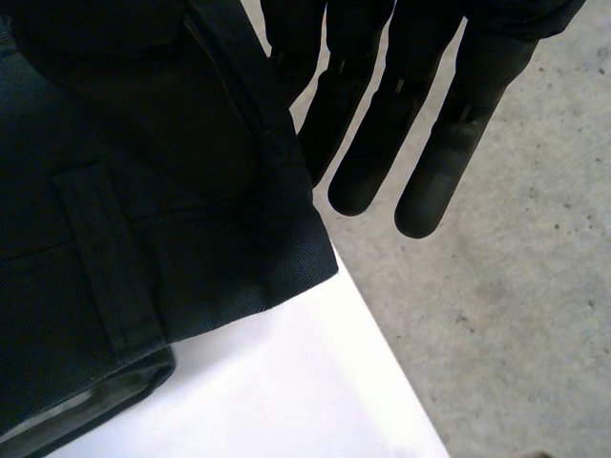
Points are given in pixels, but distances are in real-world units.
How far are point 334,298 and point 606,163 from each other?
0.36 meters

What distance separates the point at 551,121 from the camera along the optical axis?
45.5 cm

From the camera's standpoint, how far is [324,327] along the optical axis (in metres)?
0.38

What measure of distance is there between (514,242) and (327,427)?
0.34 m

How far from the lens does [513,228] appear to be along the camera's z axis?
0.47 m

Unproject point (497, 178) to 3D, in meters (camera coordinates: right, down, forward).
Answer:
(0.251, -0.060, 0.479)

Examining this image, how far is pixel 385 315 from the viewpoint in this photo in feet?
1.76

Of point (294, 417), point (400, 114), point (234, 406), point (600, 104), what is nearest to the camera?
point (400, 114)

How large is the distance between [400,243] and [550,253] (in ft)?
0.60

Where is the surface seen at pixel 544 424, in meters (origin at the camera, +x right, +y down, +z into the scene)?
(0.305, 0.249, 0.468)

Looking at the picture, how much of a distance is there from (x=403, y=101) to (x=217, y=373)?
0.18m

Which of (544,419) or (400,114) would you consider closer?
(400,114)

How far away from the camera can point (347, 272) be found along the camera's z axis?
1.796 ft

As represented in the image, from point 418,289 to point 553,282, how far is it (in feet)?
0.53

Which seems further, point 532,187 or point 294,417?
point 532,187

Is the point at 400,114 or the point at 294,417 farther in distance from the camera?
the point at 294,417

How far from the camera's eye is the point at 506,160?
0.47 metres

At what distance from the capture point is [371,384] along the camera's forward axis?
0.40m

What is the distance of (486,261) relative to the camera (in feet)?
1.60

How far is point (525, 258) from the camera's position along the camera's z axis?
47.0 cm

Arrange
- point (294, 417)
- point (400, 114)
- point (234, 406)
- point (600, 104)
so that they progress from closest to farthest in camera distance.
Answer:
point (400, 114) < point (234, 406) < point (294, 417) < point (600, 104)

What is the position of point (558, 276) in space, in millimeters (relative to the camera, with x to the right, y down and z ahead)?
(314, 62, 458)

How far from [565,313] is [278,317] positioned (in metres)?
0.37
